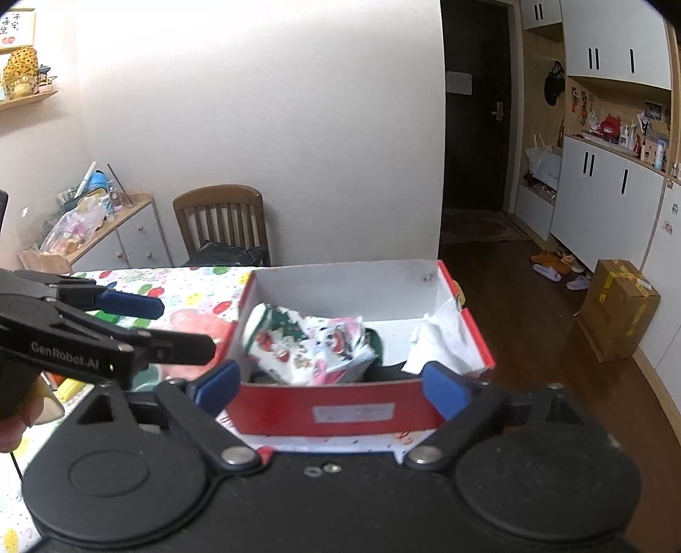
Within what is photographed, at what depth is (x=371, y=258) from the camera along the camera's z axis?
1.422 meters

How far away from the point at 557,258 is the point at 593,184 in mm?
676

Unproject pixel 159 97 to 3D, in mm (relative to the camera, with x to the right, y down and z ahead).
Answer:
(-737, -818, 1011)

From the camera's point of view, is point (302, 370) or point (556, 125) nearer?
point (302, 370)

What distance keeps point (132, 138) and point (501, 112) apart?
2.880 metres

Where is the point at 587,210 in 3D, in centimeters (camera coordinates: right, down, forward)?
(168.5, -52.6, 154.5)

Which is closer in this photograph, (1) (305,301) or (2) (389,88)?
(1) (305,301)

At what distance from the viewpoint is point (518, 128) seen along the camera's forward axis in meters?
2.221

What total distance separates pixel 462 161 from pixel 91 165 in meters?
2.824

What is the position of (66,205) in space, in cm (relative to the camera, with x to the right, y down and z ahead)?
(-110.7, -35.3, 93.1)

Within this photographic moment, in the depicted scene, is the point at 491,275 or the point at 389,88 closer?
the point at 389,88

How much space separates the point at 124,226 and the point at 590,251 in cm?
260.0

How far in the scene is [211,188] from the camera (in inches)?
47.89

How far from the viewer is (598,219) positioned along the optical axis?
1.441m

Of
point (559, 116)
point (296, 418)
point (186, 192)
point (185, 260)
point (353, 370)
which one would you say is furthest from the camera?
point (559, 116)

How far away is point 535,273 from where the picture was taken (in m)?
1.929

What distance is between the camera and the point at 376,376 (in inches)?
15.29

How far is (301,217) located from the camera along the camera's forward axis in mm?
1322

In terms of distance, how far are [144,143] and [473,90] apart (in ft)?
8.523

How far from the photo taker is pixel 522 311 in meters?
1.615

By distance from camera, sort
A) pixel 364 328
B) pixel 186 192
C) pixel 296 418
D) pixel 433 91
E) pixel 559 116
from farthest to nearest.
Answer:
pixel 559 116 → pixel 186 192 → pixel 433 91 → pixel 364 328 → pixel 296 418

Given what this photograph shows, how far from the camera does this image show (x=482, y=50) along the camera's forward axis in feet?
6.451

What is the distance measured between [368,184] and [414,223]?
10.38 inches
